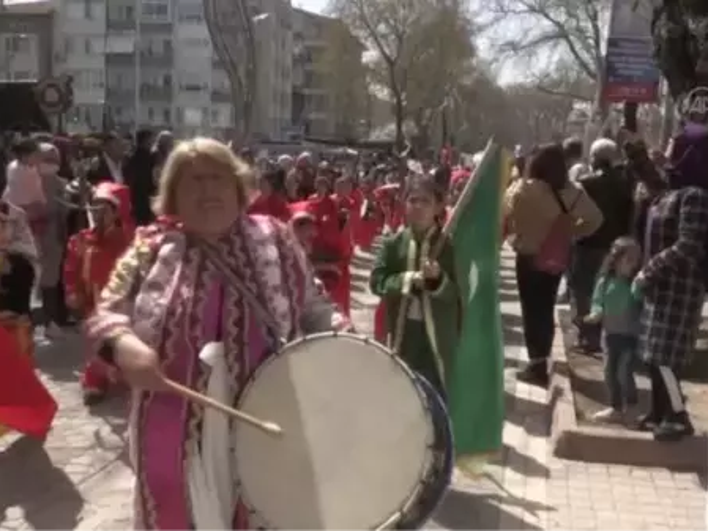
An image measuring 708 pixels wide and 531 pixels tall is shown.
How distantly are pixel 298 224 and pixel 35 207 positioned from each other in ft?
11.4

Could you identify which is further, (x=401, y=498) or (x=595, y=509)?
(x=595, y=509)

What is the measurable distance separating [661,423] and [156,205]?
4.07m

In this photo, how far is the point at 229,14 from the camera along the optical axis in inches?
765

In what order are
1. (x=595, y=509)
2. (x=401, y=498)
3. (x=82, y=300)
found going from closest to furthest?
(x=401, y=498) → (x=595, y=509) → (x=82, y=300)

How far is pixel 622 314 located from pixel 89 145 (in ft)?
35.4

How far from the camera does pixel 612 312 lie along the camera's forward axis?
7.24 m

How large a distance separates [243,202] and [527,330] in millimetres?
5706

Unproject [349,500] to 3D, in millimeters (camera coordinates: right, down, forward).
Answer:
(-13, 655, 3531)

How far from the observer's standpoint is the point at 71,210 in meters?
10.9

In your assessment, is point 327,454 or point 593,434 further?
point 593,434

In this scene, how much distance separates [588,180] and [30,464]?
5.08 m

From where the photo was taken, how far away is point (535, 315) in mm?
9007

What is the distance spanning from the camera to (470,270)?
249 inches

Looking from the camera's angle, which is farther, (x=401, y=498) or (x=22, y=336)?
(x=22, y=336)

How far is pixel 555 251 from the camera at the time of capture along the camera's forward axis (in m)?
8.83

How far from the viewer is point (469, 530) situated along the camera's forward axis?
5.75m

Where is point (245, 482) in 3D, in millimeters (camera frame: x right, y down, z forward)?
(-302, 604, 3518)

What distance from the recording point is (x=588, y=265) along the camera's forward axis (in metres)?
10.2

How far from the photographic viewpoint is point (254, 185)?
380 centimetres

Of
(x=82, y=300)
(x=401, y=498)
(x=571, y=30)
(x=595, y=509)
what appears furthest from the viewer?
(x=571, y=30)

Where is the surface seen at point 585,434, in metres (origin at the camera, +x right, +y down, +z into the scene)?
(1.27, 0.92, 6.92)

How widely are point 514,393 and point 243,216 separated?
544 centimetres
